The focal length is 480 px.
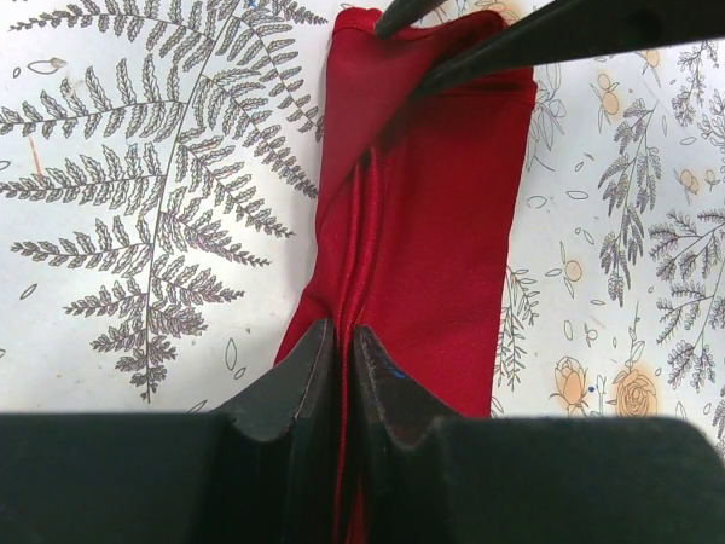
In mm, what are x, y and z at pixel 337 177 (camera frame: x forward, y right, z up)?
(152, -8, 30)

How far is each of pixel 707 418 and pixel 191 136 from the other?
257 millimetres

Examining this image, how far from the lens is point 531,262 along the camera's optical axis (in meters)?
0.195

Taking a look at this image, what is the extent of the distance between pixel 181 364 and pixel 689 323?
231 millimetres

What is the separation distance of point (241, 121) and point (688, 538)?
0.152m

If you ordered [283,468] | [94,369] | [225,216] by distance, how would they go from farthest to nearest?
[225,216]
[94,369]
[283,468]

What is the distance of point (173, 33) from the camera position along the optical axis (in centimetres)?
14.8

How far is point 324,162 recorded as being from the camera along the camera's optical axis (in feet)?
0.514

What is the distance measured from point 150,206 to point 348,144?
0.210 feet

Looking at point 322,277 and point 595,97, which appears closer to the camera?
point 322,277

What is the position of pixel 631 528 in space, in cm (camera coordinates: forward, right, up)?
(2.9, 1.6, -1.6)

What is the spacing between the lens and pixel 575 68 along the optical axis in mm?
223

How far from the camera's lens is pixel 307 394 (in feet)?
0.290

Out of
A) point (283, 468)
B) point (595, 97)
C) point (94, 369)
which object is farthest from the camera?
point (595, 97)

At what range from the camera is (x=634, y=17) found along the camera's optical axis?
10.1 centimetres

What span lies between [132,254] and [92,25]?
70 millimetres

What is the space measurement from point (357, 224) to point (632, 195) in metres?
0.152

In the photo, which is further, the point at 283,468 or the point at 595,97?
the point at 595,97

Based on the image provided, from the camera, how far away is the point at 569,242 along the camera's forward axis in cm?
20.6

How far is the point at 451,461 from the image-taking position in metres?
0.035

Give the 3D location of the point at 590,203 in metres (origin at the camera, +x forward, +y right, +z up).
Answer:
(0.215, 0.102, 0.031)

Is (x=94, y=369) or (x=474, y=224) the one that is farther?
(x=474, y=224)

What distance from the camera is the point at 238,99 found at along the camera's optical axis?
0.154m
